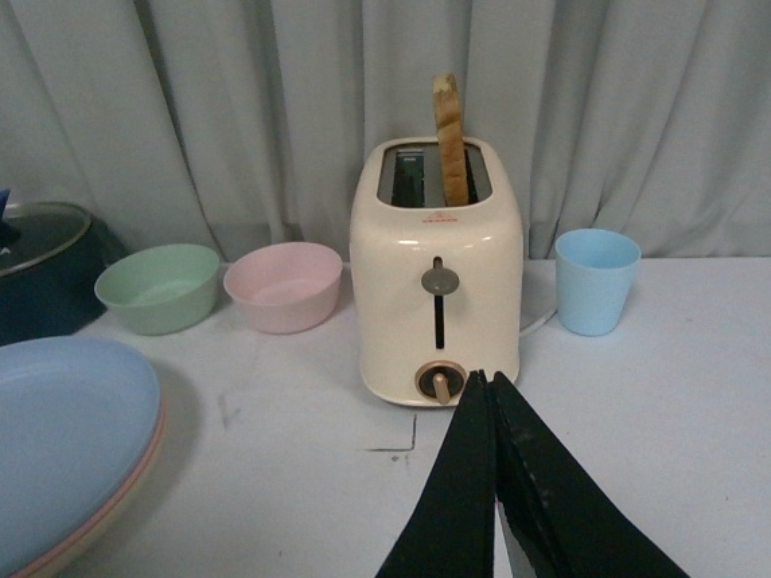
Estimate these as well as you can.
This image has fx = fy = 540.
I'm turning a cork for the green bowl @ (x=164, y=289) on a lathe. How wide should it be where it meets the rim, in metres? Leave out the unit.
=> 0.110
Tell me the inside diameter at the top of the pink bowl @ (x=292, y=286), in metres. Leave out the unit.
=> 0.113
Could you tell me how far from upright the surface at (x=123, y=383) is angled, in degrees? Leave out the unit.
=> 42
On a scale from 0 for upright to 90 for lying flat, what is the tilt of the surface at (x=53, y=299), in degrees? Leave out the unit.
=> 4
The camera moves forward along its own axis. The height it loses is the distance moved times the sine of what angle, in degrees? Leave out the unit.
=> 34
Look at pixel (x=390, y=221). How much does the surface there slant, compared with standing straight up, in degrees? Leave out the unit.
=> 85
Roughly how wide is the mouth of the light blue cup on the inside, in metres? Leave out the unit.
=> 0.069
